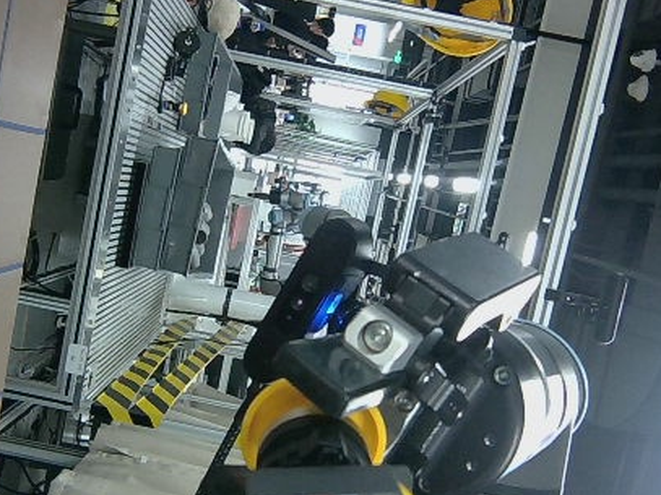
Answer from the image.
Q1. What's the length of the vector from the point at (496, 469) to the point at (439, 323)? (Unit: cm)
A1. 9

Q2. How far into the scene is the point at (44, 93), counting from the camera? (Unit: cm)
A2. 129

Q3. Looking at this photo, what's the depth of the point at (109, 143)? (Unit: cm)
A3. 183

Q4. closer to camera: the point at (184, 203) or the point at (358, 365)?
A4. point at (358, 365)

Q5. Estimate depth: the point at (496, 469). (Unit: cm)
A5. 28

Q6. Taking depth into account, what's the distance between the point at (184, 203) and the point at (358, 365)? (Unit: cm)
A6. 197

